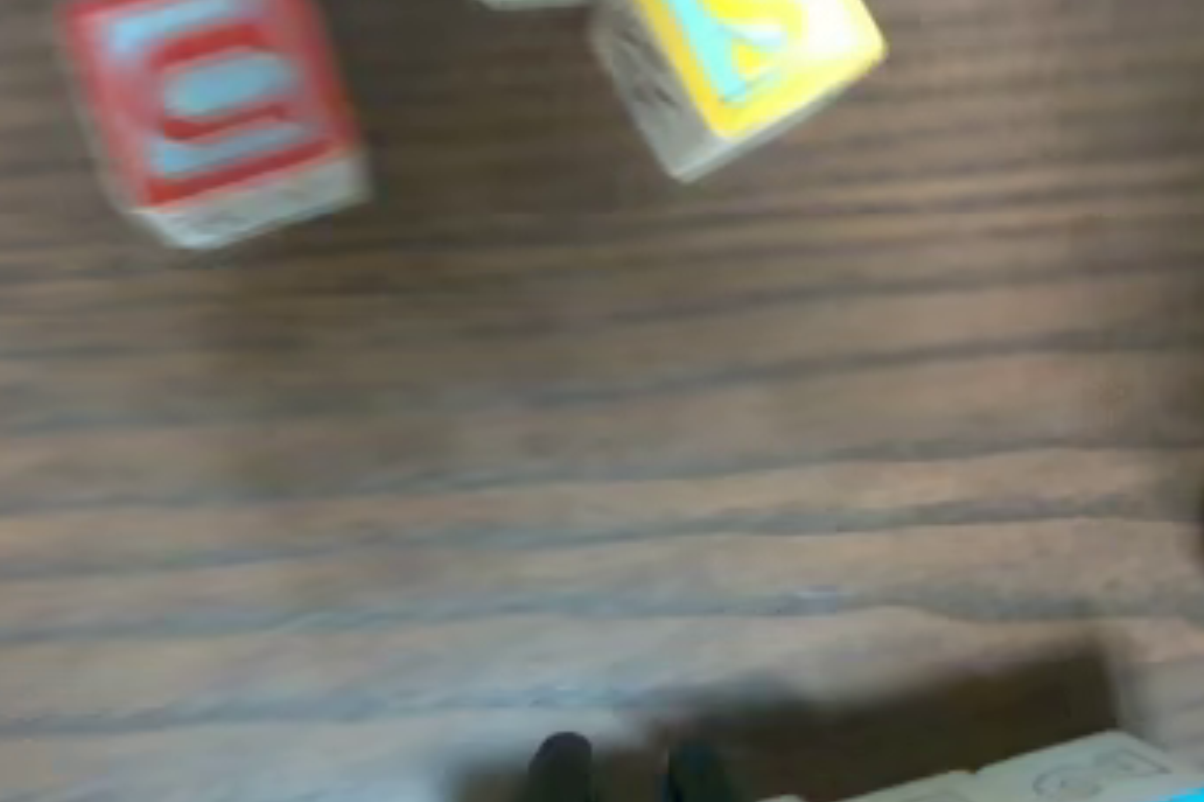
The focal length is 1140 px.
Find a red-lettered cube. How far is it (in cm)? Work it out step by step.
Pixel: (218, 117)
Edge pixels: (95, 138), (335, 63)
Size in pixels = sqrt((335 - 95)**2 + (138 - 63)**2) = 251 px
Real size ~ 3.3 cm
Distance from the camera = focal length * real size / size in pixels = 1140 * 3.3 / 251 = 15.0 cm
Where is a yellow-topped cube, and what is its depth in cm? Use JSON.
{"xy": [733, 29], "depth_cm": 16.2}
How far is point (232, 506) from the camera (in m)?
0.18
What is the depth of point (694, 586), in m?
0.19
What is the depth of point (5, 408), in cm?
17.2
